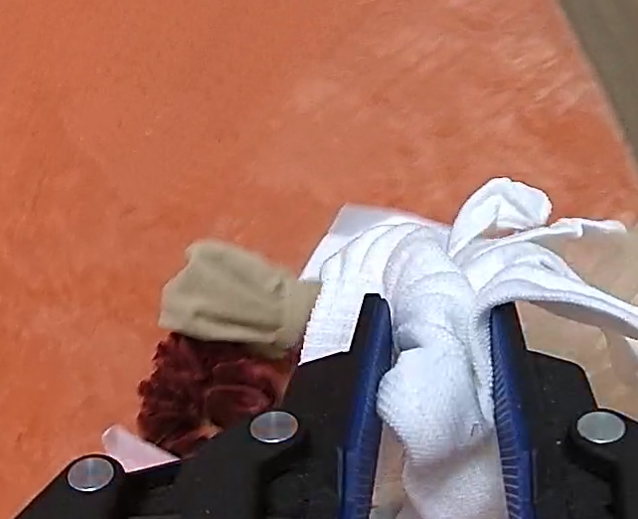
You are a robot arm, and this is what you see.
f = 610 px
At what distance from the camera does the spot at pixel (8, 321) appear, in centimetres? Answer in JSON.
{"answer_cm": 31.9}
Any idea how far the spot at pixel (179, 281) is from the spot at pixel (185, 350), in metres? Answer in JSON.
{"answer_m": 0.038}
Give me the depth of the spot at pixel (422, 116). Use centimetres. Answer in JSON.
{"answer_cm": 41.8}
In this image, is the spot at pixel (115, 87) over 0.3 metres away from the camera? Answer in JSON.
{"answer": true}
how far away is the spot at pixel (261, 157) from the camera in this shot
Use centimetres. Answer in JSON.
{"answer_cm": 39.1}
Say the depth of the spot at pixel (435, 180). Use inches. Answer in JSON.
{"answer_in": 15.4}
